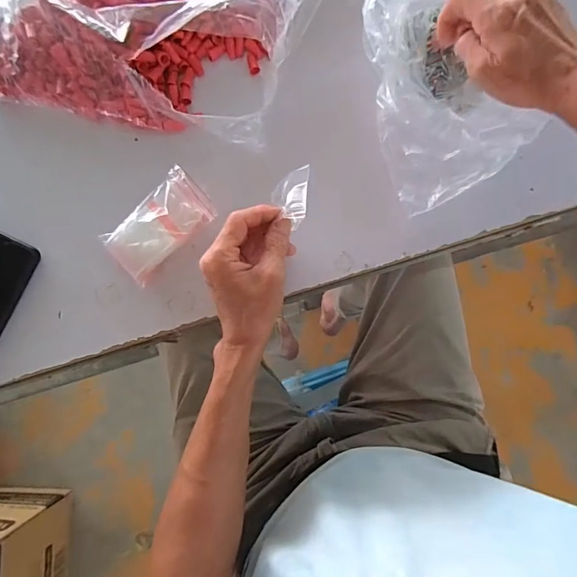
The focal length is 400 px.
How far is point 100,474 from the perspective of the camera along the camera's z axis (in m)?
1.193

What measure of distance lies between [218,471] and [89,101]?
406mm

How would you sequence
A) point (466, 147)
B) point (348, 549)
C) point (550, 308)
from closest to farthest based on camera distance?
point (348, 549) < point (466, 147) < point (550, 308)

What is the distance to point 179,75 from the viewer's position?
445 millimetres

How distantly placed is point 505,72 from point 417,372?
1.112 ft

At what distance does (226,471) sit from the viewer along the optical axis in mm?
362

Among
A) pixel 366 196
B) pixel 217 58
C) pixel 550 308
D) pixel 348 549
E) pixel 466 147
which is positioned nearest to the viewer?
pixel 348 549

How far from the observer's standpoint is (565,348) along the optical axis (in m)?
1.144

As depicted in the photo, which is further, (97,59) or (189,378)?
(189,378)

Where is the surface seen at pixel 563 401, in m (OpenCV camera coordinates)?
(0.765, 0.314, 1.144)

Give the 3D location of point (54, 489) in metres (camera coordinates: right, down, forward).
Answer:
(-0.666, 0.573, 1.135)

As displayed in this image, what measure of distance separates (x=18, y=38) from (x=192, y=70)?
0.183 m

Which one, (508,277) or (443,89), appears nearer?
(443,89)

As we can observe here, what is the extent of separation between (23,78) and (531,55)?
49.5 cm

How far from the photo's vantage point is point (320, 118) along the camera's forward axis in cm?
48.0

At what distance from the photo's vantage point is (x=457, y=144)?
39.7cm

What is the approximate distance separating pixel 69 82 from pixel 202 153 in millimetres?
162

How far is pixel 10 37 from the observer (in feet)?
1.392

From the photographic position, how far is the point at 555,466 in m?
1.083

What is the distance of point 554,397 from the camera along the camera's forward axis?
45.21 inches

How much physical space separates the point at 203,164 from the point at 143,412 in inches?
40.73

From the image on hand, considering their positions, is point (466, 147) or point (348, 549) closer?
point (348, 549)

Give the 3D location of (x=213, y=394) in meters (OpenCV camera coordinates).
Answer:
(-0.068, 0.096, 0.364)
